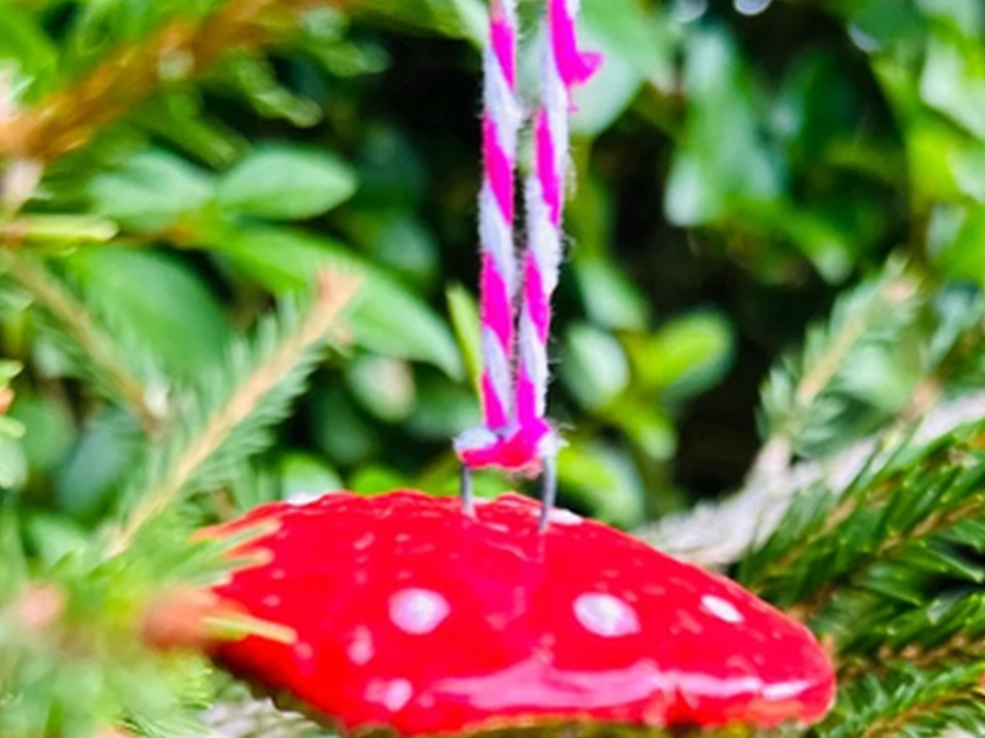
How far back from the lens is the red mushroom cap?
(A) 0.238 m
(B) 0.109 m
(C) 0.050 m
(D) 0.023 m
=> (A)
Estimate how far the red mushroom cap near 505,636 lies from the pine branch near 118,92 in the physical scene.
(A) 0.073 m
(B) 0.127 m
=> (A)
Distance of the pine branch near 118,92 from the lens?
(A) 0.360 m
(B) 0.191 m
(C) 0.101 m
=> (B)
